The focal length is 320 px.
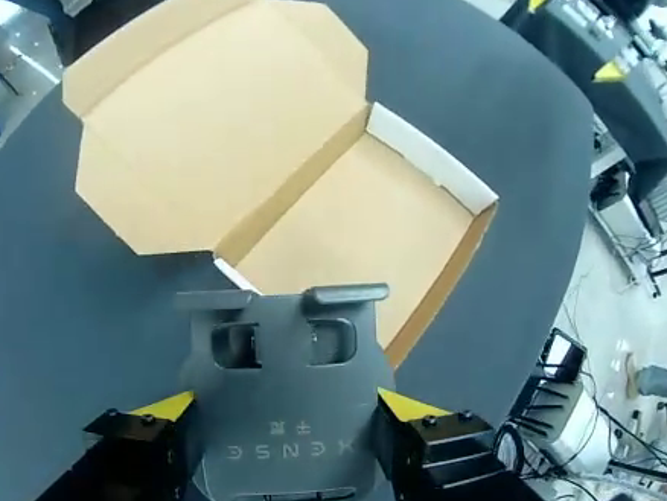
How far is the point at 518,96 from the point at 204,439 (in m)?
0.527

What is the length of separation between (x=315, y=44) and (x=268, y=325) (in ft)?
0.823

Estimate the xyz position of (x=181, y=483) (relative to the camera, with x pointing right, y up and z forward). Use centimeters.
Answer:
(-4.4, -7.1, 7.1)

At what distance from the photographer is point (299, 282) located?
0.257 meters

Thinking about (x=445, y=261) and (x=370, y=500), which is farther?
(x=445, y=261)

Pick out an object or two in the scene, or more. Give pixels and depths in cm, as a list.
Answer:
- box (363, 226): 27.9 cm
- dark grey metal phone stand (284, 431): 9.5 cm

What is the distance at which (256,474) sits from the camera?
92mm

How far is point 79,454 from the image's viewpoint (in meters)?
0.179

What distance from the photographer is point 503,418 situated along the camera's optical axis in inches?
9.68

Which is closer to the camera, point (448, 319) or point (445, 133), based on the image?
point (448, 319)

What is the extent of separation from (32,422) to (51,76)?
182.1cm

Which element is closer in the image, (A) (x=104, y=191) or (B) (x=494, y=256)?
(A) (x=104, y=191)

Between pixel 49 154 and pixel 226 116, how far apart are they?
269 mm

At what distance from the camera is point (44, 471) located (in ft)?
0.528

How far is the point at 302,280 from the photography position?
0.846 ft

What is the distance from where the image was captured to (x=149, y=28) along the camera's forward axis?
16.5cm

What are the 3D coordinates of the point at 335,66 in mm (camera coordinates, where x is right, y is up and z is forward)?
(7, 165, 253)

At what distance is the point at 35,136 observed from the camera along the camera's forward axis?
26.8 cm
